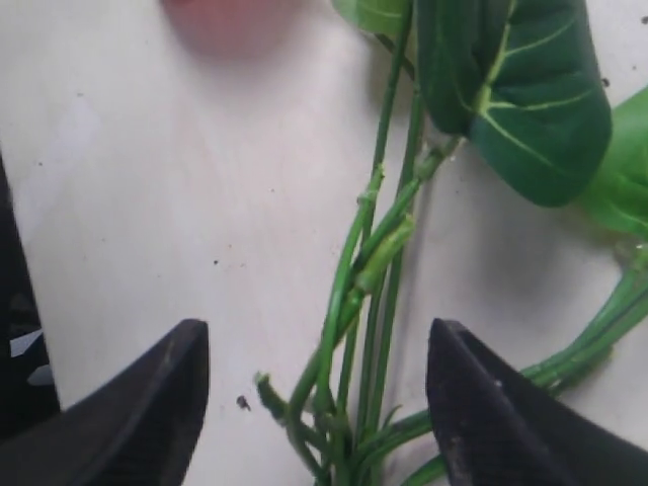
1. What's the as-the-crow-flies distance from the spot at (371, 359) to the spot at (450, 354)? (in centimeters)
8.3 cm.
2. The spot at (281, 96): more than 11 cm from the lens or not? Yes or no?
Yes.
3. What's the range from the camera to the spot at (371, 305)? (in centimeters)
18.3 cm.
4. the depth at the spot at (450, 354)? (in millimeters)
103 mm.
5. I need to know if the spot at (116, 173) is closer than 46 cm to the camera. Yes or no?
Yes.
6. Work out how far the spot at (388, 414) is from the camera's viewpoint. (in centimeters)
18.1 cm.
